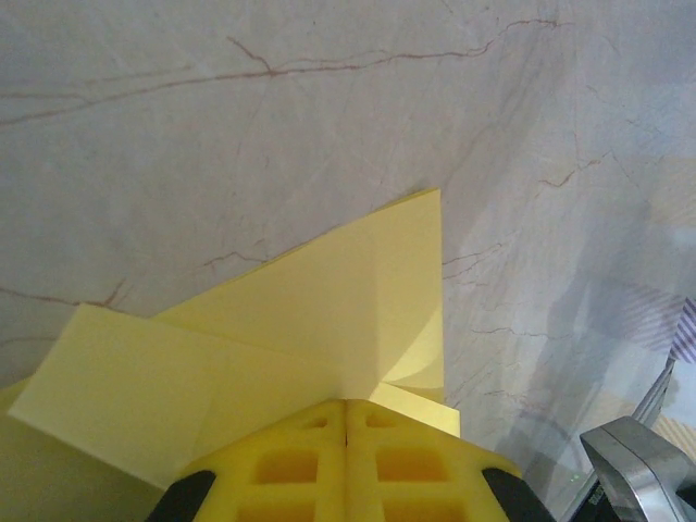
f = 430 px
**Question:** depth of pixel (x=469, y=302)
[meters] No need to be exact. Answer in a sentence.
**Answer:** Relative to the camera, pixel (x=469, y=302) sits at a depth of 0.12 m.

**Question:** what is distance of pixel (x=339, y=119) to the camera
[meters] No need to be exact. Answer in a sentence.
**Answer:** Pixel (x=339, y=119) has a depth from the camera of 0.07 m.

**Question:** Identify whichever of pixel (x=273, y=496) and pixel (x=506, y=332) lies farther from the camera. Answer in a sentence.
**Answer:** Of pixel (x=273, y=496) and pixel (x=506, y=332), the one with the larger depth is pixel (x=506, y=332).

